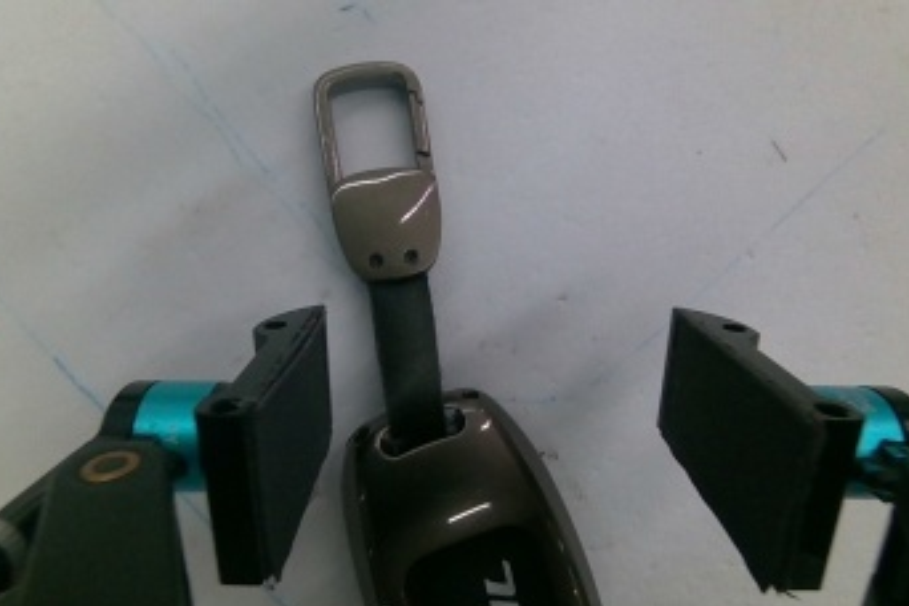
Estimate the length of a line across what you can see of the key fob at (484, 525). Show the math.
Actual size ≈ 3.7 cm
Edge pixels: (357, 564), (563, 502)
Apparent size = √((563 − 357)² + (564 − 502)²) = 215 px
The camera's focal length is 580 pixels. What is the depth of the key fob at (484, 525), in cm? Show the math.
Depth = focal length × actual size ÷ apparent size = 580 × 3.7 ÷ 215 = 10.0 cm
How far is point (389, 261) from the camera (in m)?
0.106
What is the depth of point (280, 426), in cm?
7.3
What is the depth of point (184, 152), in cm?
11.1
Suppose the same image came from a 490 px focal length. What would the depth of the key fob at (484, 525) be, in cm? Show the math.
Depth = focal length × actual size ÷ apparent size = 490 × 3.7 ÷ 215 = 8.4 cm
